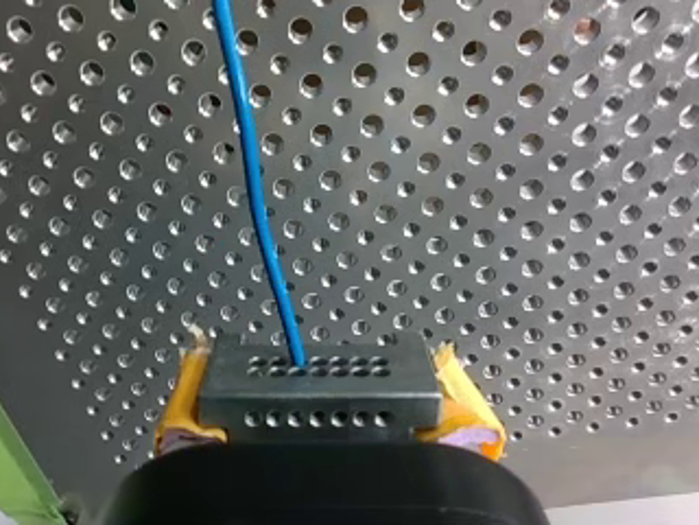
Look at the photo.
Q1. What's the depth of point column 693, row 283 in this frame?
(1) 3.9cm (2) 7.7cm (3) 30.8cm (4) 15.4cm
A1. 3

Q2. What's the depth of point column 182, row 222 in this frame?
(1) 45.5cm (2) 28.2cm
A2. 2

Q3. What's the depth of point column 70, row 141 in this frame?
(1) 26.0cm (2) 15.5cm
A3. 1

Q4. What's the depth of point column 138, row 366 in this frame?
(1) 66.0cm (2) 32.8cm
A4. 2

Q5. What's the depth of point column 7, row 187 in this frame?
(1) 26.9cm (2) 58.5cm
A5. 1

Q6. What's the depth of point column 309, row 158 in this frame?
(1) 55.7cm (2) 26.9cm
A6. 2

